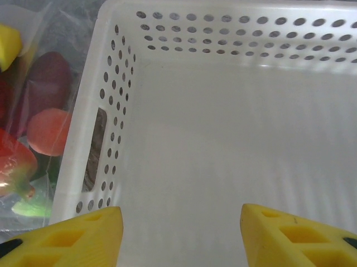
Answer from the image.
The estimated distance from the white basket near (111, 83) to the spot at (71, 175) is 85 mm.
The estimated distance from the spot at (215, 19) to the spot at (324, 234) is 175 mm.
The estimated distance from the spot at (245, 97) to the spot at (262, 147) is 56 mm.
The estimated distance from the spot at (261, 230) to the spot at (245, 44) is 187 mm.
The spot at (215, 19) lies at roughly 184 mm from the camera.
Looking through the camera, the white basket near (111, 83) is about 192 mm away.
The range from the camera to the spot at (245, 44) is 211 mm.
